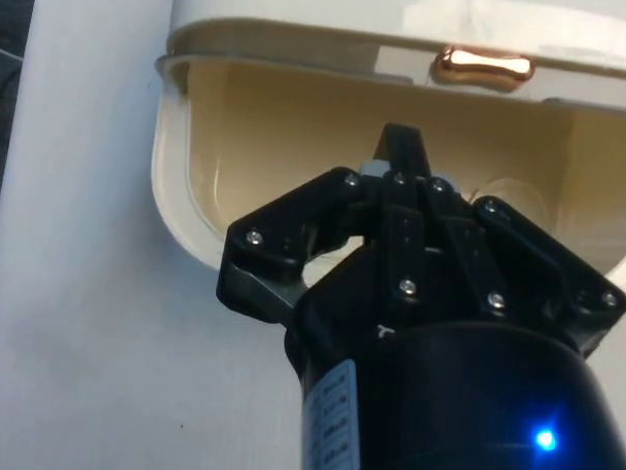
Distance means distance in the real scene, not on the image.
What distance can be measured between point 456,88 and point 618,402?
1.216 ft

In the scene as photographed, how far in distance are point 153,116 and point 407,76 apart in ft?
1.00

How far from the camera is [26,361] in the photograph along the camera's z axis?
1.799 ft

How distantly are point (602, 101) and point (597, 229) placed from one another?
0.19 meters

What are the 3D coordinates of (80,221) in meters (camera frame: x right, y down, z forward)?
(-0.205, -0.012, 0.555)

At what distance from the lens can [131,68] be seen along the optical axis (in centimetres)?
56.2

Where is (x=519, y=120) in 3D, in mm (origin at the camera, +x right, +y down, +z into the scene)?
(184, -102, 562)

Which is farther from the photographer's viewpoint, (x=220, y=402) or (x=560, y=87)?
(x=220, y=402)

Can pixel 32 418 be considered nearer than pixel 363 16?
No

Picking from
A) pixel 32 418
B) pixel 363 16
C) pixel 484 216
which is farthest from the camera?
pixel 32 418

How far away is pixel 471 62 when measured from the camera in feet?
1.03

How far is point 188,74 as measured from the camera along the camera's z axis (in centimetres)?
42.3

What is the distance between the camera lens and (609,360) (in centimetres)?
55.3

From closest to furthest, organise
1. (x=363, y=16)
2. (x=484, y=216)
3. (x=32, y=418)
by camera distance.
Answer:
1. (x=484, y=216)
2. (x=363, y=16)
3. (x=32, y=418)

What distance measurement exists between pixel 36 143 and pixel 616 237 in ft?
1.58

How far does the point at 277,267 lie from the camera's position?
0.509 feet

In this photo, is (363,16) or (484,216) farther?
(363,16)

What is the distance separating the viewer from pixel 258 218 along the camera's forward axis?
0.16m

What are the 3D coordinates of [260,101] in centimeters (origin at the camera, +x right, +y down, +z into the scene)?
(-4.7, -12.0, 56.4)

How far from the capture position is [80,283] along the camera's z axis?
55.3cm

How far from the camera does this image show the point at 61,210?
55.6cm

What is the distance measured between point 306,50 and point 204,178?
23.0 centimetres

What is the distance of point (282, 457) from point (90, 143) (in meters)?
0.32
